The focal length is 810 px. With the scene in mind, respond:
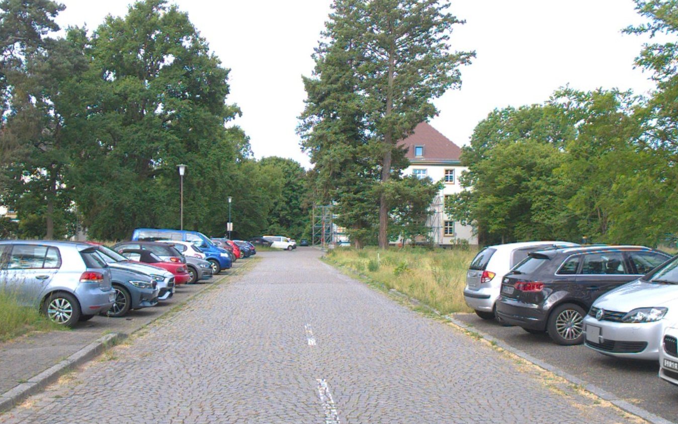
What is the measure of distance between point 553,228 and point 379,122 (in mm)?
19028

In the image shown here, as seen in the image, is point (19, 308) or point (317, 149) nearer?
point (19, 308)

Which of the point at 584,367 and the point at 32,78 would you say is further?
the point at 32,78

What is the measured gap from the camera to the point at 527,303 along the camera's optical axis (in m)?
12.7

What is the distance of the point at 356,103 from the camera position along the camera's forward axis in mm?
77291

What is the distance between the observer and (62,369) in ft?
31.3

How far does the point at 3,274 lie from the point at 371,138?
65.9m

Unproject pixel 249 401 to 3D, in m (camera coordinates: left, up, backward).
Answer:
(0.87, -1.76, -7.82)

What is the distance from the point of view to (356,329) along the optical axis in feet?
47.6

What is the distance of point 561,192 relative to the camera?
73414mm

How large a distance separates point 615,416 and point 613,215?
12.6 meters

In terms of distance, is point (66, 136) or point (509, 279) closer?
point (509, 279)

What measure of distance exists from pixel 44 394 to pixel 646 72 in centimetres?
1500

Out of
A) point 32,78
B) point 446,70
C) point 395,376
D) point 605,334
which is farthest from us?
point 446,70

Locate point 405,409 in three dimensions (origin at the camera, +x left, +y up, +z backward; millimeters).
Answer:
(-613, -1745, -7501)

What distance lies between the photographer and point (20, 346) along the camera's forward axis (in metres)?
11.1

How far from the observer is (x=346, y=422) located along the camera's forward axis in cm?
692

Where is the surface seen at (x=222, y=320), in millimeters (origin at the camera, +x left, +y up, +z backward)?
(2295, -2041, -15900)

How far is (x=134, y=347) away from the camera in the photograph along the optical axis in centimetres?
1224

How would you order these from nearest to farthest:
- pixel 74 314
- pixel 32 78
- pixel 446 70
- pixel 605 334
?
pixel 605 334 < pixel 74 314 < pixel 32 78 < pixel 446 70

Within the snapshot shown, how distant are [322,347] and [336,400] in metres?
3.99

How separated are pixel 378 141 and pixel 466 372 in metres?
68.0

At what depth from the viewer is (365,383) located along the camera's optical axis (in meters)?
9.02
